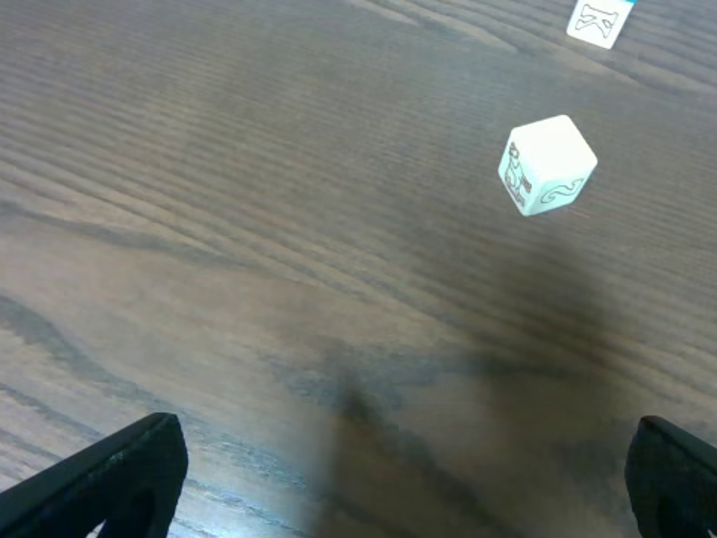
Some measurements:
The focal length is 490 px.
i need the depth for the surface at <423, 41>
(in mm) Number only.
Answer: 279
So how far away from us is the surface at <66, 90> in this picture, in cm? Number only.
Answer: 26
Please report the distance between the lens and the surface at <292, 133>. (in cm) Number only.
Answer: 25
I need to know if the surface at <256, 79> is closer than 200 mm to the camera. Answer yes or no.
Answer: no
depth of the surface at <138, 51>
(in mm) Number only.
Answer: 277
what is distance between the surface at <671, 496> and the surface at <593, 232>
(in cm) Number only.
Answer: 16
